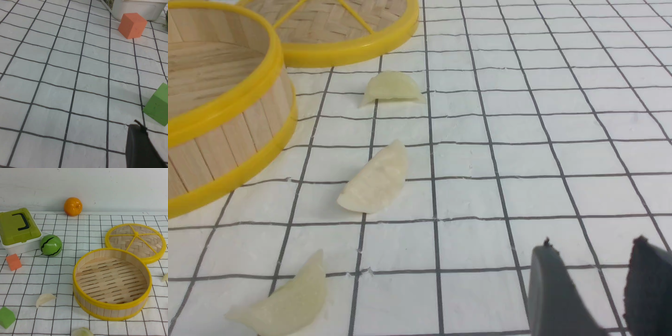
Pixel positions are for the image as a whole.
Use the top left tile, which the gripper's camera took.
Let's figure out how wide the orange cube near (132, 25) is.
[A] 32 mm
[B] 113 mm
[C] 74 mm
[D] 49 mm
D
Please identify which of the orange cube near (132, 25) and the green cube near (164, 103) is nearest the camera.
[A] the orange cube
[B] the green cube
B
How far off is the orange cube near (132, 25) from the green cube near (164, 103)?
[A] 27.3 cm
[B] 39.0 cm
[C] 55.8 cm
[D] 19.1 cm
D
